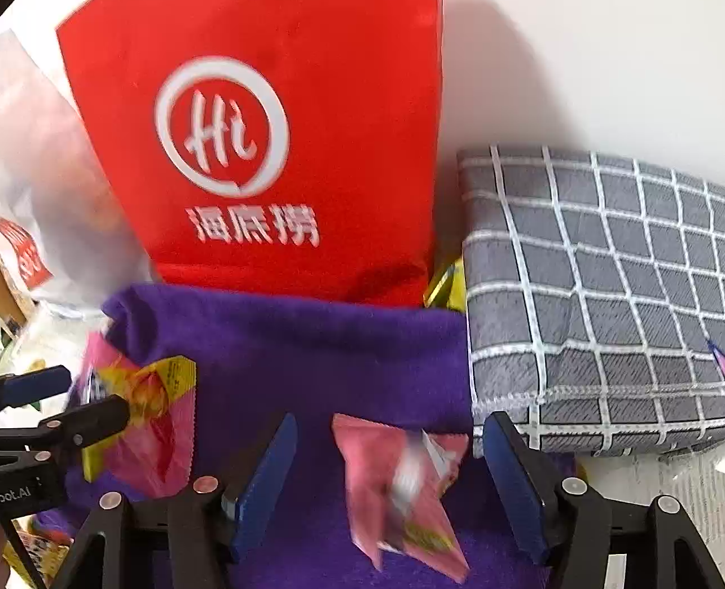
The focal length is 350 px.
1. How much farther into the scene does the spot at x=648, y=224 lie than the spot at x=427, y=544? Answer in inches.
3.7 inches
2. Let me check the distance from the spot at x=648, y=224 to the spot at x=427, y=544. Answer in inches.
11.0 inches
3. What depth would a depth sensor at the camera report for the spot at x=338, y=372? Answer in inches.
8.8 inches
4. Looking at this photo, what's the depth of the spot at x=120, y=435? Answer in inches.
6.3 inches
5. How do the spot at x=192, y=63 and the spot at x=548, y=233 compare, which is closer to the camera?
The spot at x=192, y=63
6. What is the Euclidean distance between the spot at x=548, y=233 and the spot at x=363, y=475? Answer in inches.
7.6 inches
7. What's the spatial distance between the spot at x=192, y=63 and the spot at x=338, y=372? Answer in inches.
8.1 inches
